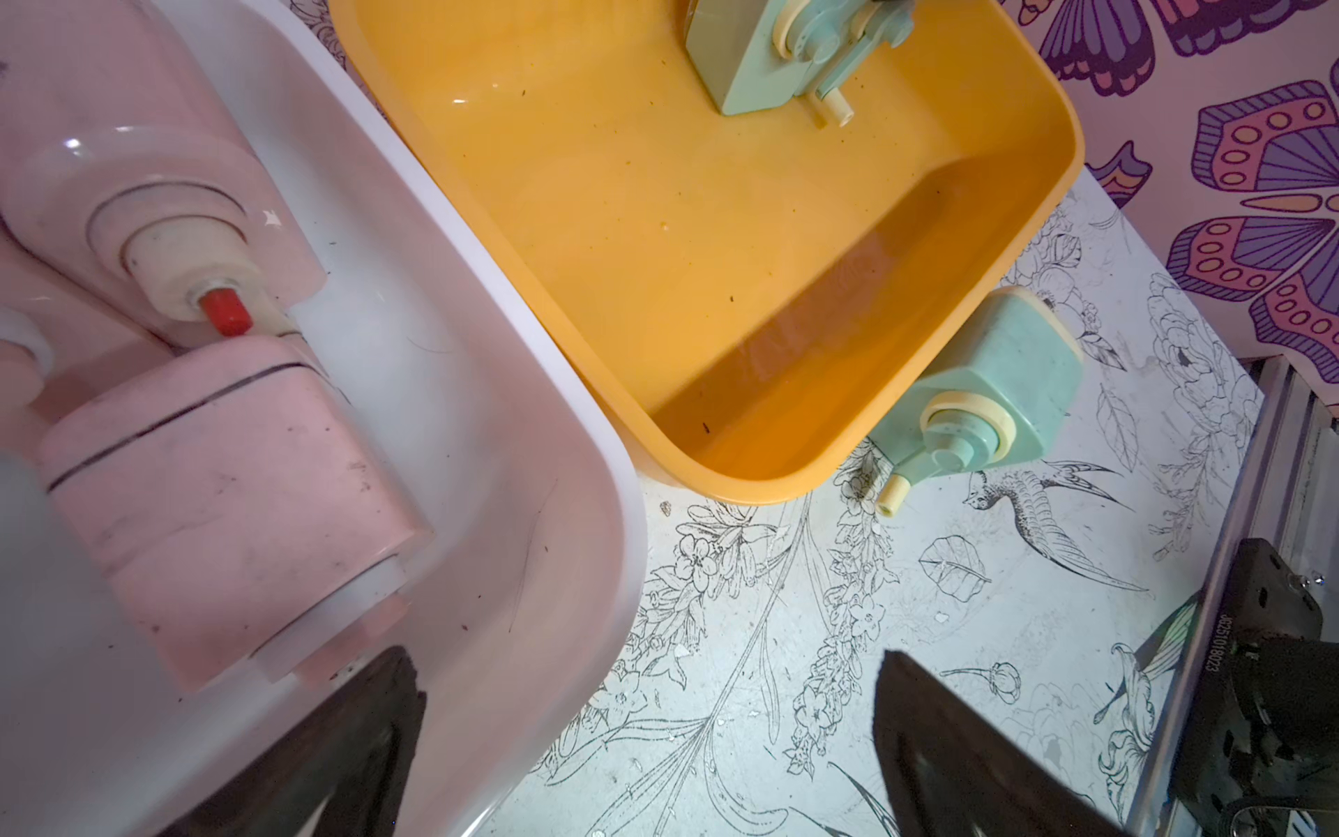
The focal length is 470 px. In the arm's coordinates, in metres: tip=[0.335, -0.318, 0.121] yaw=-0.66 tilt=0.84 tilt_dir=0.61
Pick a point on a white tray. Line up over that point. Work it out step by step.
White tray: pixel (481, 416)
Spot straight below the gripper: (606, 649)
Offset right in the picture ≈ -0.041 m
Offset up in the picture ≈ 0.078 m
Picture right, in the arm's axes = (cos(yaw), sin(yaw)) = (cos(-0.66), sin(-0.66)) = (0.790, -0.613)
Picture up, in the arm's axes = (-sin(yaw), cos(yaw)) = (0.613, 0.790)
Move = offset right × picture right + offset up × picture up = -0.041 × (0.790, -0.613) + 0.078 × (0.613, 0.790) = (0.015, 0.087) m
New position = tip + move = (0.335, -0.318) + (0.015, 0.087) = (0.350, -0.231) m
Length of the move = √(0.015² + 0.087²) = 0.088 m
Lined up before moving (within 0.02 m)? 0.088 ≥ 0.02, so no
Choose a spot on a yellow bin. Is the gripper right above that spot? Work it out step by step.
Yellow bin: pixel (750, 266)
Spot straight below the gripper: (606, 649)
Offset right in the picture ≈ 0.091 m
Offset up in the picture ≈ 0.171 m
Picture right, in the arm's axes = (cos(yaw), sin(yaw)) = (cos(-0.66), sin(-0.66)) = (0.790, -0.613)
Picture up, in the arm's axes = (-sin(yaw), cos(yaw)) = (0.613, 0.790)
Move = offset right × picture right + offset up × picture up = 0.091 × (0.790, -0.613) + 0.171 × (0.613, 0.790) = (0.177, 0.079) m
New position = tip + move = (0.335, -0.318) + (0.177, 0.079) = (0.512, -0.239) m
Length of the move = √(0.177² + 0.079²) = 0.194 m
Lined up (within 0.02 m)? 0.194 ≥ 0.02, so no
